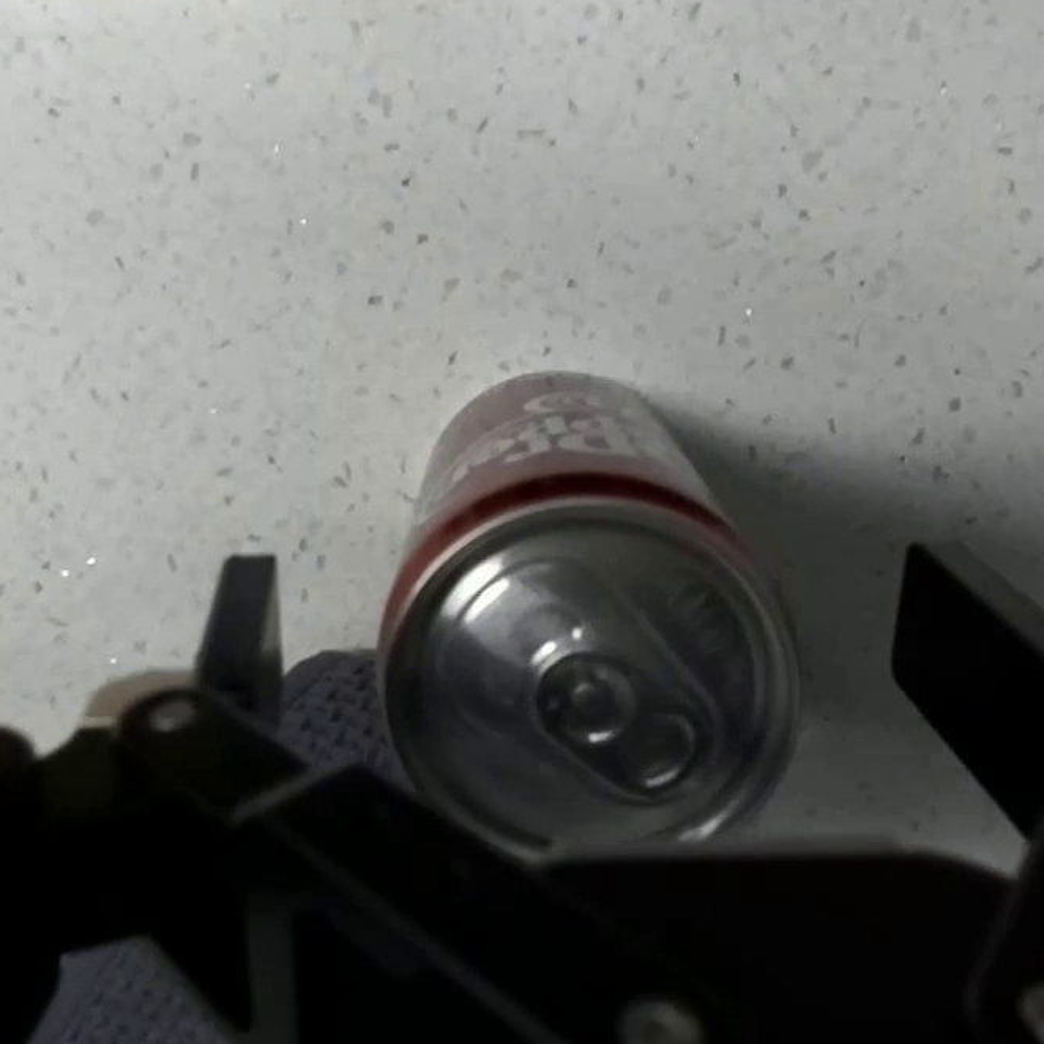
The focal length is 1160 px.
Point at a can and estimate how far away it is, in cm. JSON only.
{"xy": [584, 644], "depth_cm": 15.7}
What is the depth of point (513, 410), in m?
0.219
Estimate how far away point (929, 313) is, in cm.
24.8
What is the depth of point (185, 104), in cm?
25.3
